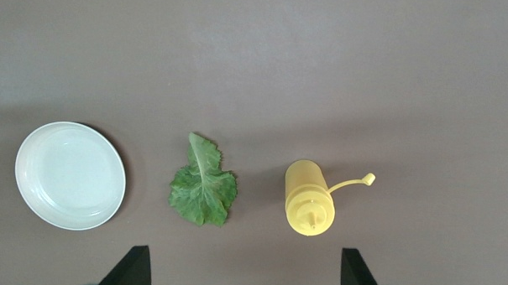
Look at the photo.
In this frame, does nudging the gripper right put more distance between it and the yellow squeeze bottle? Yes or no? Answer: No.
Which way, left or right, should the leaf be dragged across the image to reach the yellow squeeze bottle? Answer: Right.
